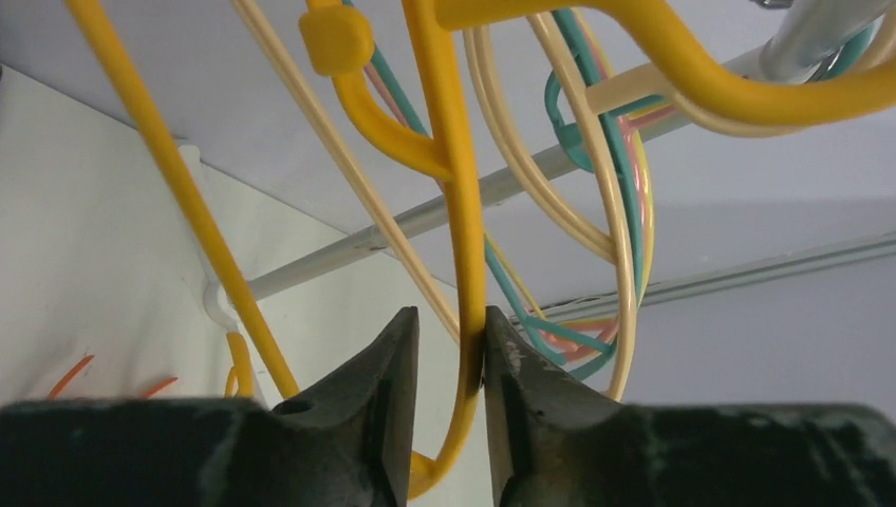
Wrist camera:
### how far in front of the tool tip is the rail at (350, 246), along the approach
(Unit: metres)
Close to 0.177 m.

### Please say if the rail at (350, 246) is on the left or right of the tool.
Left, no doubt.

